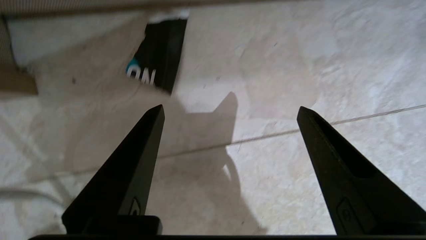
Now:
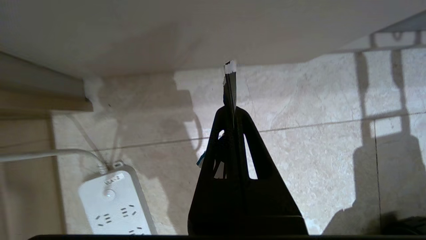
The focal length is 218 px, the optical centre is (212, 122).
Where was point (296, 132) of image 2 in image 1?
[414, 116]
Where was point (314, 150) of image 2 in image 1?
out of view
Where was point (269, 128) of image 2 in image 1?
[372, 112]
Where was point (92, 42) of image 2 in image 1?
out of view
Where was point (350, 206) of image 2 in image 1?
out of view
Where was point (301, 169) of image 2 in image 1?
[423, 178]
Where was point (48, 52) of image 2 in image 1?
out of view
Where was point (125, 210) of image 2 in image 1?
out of view
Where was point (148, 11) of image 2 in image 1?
out of view
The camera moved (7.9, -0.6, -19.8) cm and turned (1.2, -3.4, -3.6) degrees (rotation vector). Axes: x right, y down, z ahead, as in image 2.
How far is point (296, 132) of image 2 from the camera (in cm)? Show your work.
Same point in image 1: (414, 116)
Lens distortion: small
With the camera's turn undone = (414, 116) rotated by (-1.2, 3.4, 3.6) degrees = (439, 134)
Shift in x = 439 − 296 = 143 px
Pixels from centre = 439 − 212 = 227 px
Depth = (focal length × move right − pixels from centre × move ahead) ÷ shift = (218 × 7.9 − 227 × (-19.8)) ÷ 143 = (1722.2 − (-4494.6)) ÷ 143 = 6216.8 ÷ 143 = 43.5 cm
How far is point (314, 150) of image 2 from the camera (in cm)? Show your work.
Same point in image 1: out of view, so can't triangulate
Estimated depth ≈ 43.7 cm
